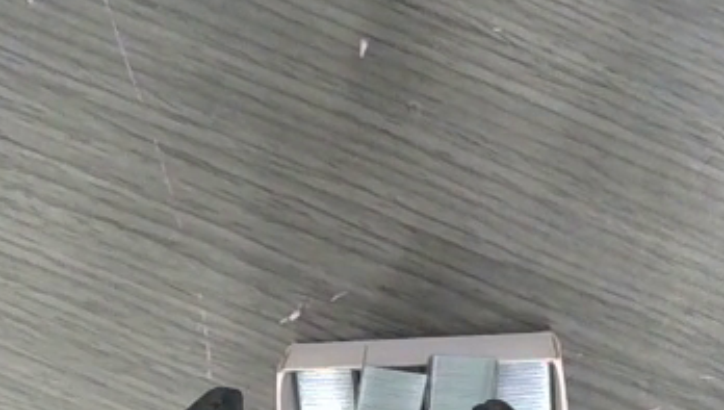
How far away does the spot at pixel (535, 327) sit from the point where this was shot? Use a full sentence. The distance between the lens and the spot at pixel (535, 327) is 182 mm.
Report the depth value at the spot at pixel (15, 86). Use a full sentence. The distance between the lens and the spot at pixel (15, 86) is 181 mm.
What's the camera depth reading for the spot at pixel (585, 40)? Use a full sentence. From the lens, the spot at pixel (585, 40) is about 168 mm away.
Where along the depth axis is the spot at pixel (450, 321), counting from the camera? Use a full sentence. Measured from the camera, the spot at pixel (450, 321) is 183 mm away.
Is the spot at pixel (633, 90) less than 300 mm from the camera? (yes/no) Yes
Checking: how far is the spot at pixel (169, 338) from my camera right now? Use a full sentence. The z-distance from the camera to the spot at pixel (169, 338) is 191 mm.
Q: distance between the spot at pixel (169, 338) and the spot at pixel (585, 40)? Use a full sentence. Taking depth into account, the spot at pixel (169, 338) and the spot at pixel (585, 40) are 103 mm apart.
